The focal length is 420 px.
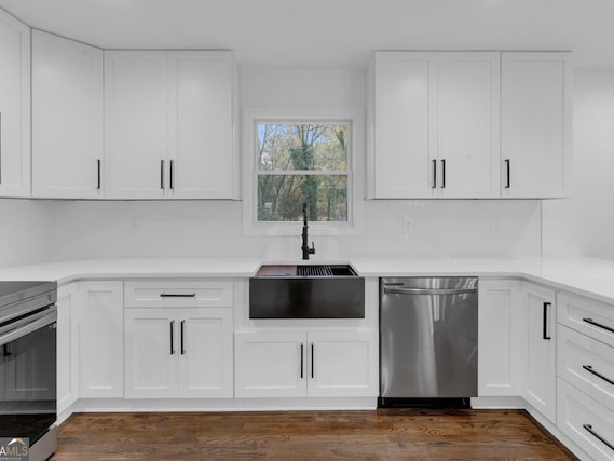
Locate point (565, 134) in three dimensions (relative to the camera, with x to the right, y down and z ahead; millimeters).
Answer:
(1754, -651, 2858)

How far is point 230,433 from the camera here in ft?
7.68

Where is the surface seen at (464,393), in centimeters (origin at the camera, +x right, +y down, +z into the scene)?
(95, 98, 253)

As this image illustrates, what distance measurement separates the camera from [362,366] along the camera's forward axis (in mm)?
2544

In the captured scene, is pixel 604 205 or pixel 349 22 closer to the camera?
pixel 349 22

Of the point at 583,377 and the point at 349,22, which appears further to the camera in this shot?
the point at 349,22

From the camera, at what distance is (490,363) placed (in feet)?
8.34

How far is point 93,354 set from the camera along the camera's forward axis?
8.16 feet

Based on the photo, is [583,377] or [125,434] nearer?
[583,377]

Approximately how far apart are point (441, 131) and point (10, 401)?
9.10 ft

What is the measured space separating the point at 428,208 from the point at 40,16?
9.15 ft

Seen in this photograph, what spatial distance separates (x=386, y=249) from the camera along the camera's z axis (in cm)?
323

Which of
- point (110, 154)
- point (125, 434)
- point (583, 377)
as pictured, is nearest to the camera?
point (583, 377)

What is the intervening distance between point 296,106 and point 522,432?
8.44 feet

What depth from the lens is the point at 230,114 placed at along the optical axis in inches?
113

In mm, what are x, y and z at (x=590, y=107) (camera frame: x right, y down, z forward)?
(2153, -933, 3202)

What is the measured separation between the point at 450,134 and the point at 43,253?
9.86ft

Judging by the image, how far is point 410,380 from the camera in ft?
8.28

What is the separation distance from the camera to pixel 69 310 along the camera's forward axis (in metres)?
2.36

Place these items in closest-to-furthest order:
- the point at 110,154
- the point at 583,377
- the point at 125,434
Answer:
the point at 583,377, the point at 125,434, the point at 110,154

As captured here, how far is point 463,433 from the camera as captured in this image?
2.35 metres

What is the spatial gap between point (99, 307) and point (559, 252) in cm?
326

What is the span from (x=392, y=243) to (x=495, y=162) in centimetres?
92
